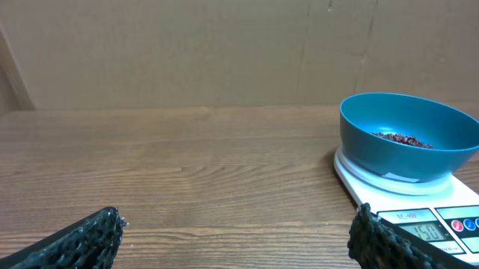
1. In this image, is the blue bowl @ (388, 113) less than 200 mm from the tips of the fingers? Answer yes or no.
no
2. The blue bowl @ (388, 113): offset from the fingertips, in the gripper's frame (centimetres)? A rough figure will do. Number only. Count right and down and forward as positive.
[24, 7, 31]
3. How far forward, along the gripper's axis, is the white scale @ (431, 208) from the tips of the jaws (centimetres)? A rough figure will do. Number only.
15
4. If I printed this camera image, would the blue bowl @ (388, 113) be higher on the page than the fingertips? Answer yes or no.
yes
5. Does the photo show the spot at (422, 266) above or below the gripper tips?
below
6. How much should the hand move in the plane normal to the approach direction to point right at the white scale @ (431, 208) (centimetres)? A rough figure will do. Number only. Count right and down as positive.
[23, 13]
